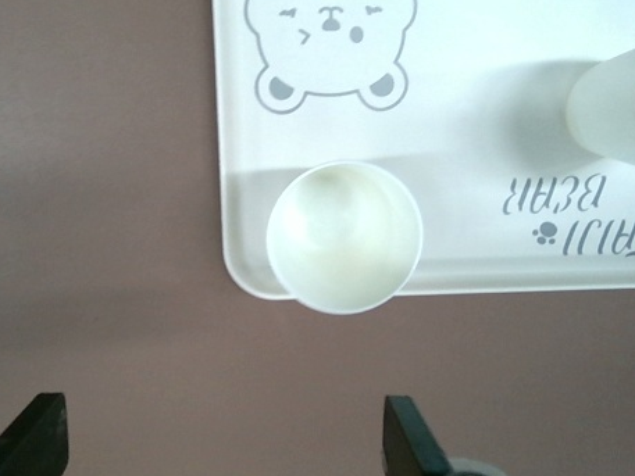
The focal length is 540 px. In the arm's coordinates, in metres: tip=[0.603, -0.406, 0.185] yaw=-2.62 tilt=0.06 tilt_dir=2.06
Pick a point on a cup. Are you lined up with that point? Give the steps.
Cup: at (345, 229)
Going straight down, the gripper lands at: (243, 278)
Gap right in the picture ≈ 0.066 m
Gap up in the picture ≈ 0.028 m
Picture right, in the arm's axes = (cos(yaw), sin(yaw)) = (cos(-2.62), sin(-2.62)) = (-0.867, -0.498)
Picture up, in the arm's axes = (-sin(yaw), cos(yaw)) = (0.498, -0.867)
Move = gap right * picture right + gap up * picture up = 0.066 * (-0.867, -0.498) + 0.028 * (0.498, -0.867) = (-0.043, -0.057) m
Target = tip + move = (0.603, -0.406) + (-0.043, -0.057) = (0.560, -0.463) m
Length of the move = sqrt((-0.043)^2 + (-0.057)^2) = 0.071 m
Lined up (within 0.02 m)? 0.071 >= 0.02, so no
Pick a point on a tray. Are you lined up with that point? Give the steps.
Tray: at (423, 52)
Going straight down, the gripper lands at: (243, 278)
Gap right in the picture ≈ 0.114 m
Gap up in the picture ≈ 0.138 m
Picture right, in the arm's axes = (cos(yaw), sin(yaw)) = (cos(-2.62), sin(-2.62)) = (-0.867, -0.498)
Picture up, in the arm's axes = (-sin(yaw), cos(yaw)) = (0.498, -0.867)
Move = gap right * picture right + gap up * picture up = 0.114 * (-0.867, -0.498) + 0.138 * (0.498, -0.867) = (-0.030, -0.176) m
Target = tip + move = (0.603, -0.406) + (-0.030, -0.176) = (0.573, -0.582) m
Length of the move = sqrt((-0.030)^2 + (-0.176)^2) = 0.179 m
Lined up (within 0.02 m)? 0.179 >= 0.02, so no
